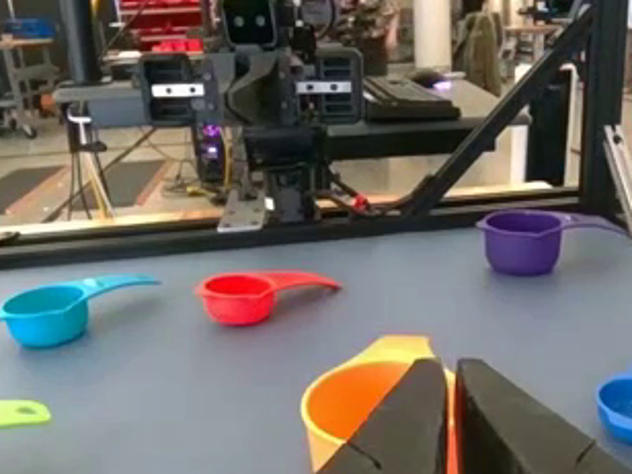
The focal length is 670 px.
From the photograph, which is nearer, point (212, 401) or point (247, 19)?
point (212, 401)

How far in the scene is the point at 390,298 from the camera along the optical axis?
580mm

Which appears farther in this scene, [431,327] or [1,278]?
[1,278]

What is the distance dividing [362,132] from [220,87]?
545 mm

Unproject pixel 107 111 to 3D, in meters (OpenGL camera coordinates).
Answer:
(-0.329, 0.199, -1.117)

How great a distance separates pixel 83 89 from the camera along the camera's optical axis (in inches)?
44.40

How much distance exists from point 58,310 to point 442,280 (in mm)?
334

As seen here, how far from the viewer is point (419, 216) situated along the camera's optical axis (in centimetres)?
74.9

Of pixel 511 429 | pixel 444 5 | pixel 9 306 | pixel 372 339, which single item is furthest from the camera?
pixel 444 5

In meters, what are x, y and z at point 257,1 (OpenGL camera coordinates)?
(-0.046, 0.192, -0.561)

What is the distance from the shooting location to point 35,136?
5.59 metres

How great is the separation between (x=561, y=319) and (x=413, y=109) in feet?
2.12

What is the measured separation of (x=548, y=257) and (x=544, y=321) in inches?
4.11

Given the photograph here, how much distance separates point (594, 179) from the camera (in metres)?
0.74

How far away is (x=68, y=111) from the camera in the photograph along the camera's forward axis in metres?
1.15

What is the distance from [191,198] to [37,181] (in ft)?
5.33

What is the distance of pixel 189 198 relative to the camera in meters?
3.59

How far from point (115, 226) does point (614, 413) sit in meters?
0.60

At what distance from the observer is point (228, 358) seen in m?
0.50

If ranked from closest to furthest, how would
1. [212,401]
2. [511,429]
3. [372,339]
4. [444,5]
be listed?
[511,429] → [212,401] → [372,339] → [444,5]

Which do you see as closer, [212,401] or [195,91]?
[212,401]

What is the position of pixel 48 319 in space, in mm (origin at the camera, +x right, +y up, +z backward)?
(-206, -65, -538)

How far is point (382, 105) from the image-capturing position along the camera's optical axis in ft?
3.61
